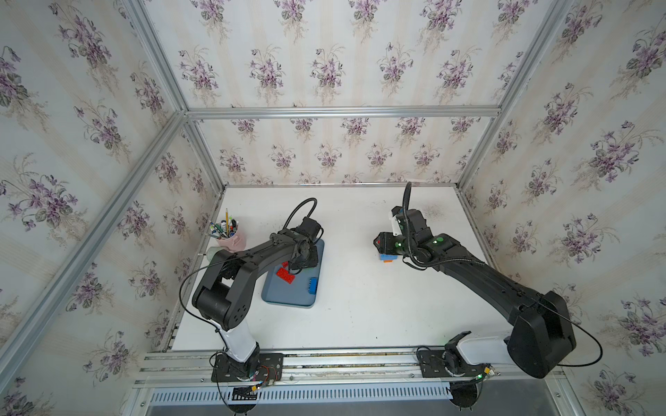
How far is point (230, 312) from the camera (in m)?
0.46
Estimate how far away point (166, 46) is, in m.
0.81
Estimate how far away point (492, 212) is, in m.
1.07
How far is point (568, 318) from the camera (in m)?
0.43
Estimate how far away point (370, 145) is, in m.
1.14
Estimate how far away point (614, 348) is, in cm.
61.6
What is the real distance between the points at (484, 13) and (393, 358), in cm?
108.6
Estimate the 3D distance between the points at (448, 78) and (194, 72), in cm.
89.1
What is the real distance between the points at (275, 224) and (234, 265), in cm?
58.3
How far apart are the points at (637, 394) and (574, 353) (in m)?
0.33
